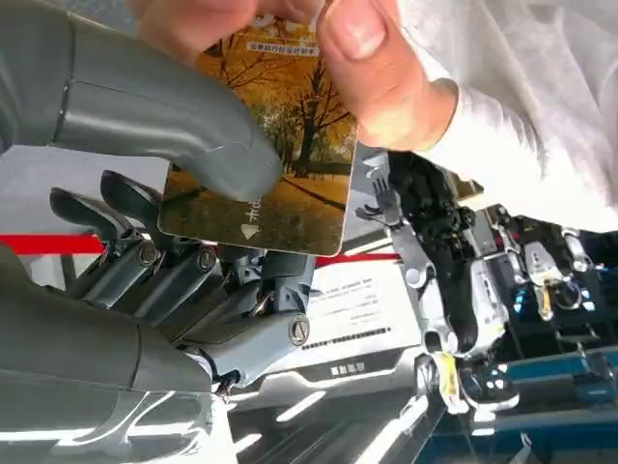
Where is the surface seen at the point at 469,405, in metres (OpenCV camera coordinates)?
(0.690, 0.750, 1.856)

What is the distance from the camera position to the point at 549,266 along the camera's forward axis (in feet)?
11.653

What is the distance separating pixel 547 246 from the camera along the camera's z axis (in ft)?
11.941

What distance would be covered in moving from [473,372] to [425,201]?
0.783 metres

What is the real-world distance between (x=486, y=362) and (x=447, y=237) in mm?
581

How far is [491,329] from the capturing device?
1.832 meters

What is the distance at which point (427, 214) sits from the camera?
1.948 meters

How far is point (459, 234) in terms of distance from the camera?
1.979 meters

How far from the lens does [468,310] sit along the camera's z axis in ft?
5.863

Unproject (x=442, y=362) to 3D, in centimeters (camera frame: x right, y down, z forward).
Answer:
(56.4, 55.7, 182.2)

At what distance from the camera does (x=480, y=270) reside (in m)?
1.919

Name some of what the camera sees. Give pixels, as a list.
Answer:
- card (277, 145)

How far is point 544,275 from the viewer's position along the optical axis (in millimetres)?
3549
